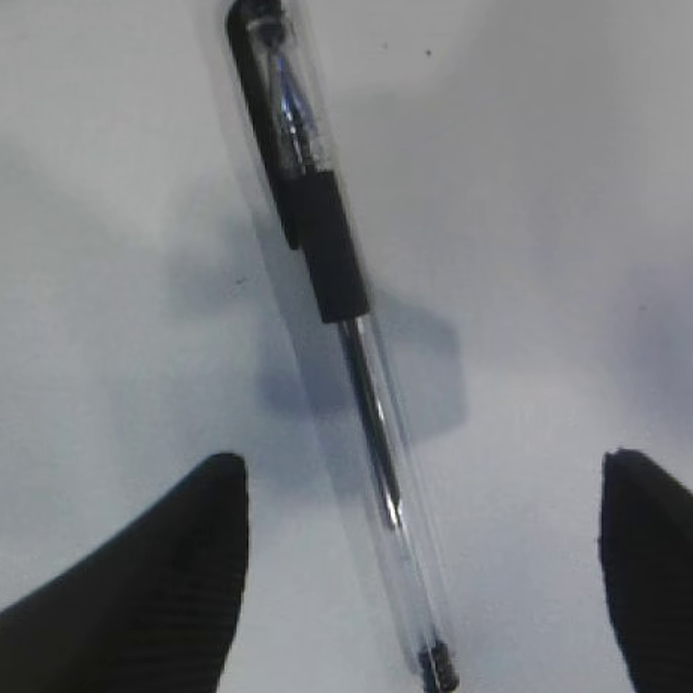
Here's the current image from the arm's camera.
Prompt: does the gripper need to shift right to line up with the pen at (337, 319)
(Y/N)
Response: N

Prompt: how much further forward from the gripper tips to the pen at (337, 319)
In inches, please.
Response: about 1.4 inches

